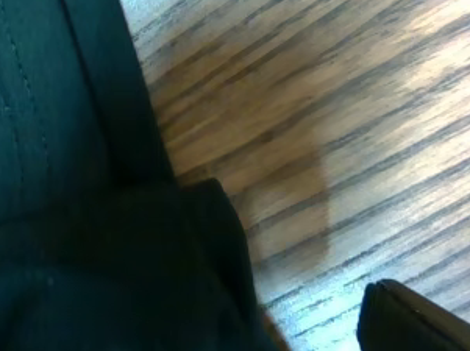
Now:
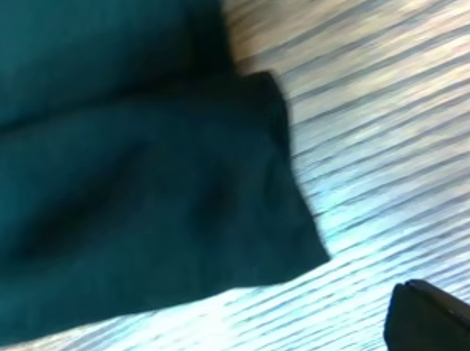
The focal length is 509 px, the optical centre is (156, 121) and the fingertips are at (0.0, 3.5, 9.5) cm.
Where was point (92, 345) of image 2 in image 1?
out of view
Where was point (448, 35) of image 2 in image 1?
out of view
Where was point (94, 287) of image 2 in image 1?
out of view
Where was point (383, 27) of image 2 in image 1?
[377, 114]
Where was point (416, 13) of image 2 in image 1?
[421, 92]
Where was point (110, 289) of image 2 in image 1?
out of view
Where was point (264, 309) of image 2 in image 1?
out of view
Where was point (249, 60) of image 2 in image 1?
[193, 172]
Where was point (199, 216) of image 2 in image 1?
out of view
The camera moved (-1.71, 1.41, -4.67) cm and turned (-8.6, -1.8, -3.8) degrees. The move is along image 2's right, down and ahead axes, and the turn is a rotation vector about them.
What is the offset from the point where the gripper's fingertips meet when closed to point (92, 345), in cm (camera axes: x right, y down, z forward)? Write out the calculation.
In image 1: out of view, so can't triangulate
Depth by eye ≈ 19.6 cm
Right of the camera = (x − centre x) × depth / focal length = (92 − 156) × 19.6 / 509 = -2.5 cm
Down from the camera = (y − centre y) × depth / focal length = (345 − 121) × 19.6 / 509 = 8.6 cm
From the fingertips = (right, down, depth) − fingertips = (-2.5, 8.6, 19.6) − (0.0, 3.5, 9.5) = (-2.5, 5.1, 10.1) cm
Between the fingers? no
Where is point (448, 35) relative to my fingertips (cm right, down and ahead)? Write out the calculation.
In image 1: out of view, so can't triangulate
Depth by eye ≈ 15.1 cm
Right of the camera = (x − centre x) × depth / focal length = (448 − 156) × 15.1 / 509 = 8.7 cm
Down from the camera = (y − centre y) × depth / focal length = (35 − 121) × 15.1 / 509 = -2.6 cm
From the fingertips = (right, down, depth) − fingertips = (8.7, -2.6, 15.1) − (0.0, 3.5, 9.5) = (8.7, -6.1, 5.6) cm
Between the fingers? no
